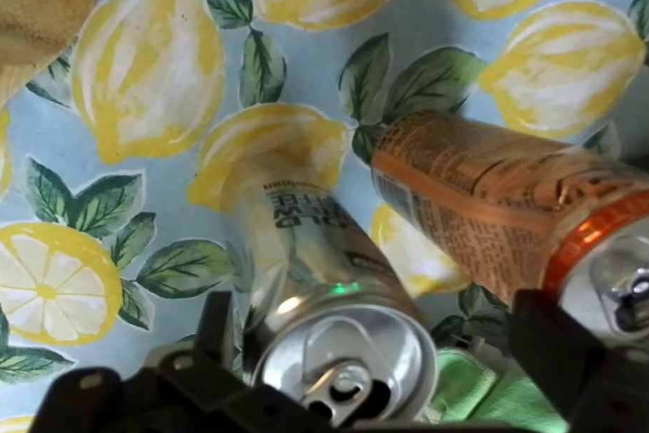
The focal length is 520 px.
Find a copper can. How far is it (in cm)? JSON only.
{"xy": [555, 221], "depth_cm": 14.7}
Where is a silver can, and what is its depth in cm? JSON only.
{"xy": [338, 346], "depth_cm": 14.3}
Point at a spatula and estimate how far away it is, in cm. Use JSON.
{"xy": [6, 26], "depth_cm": 22.0}
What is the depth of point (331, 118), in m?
0.267
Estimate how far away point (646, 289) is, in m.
0.144
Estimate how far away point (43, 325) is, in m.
0.293
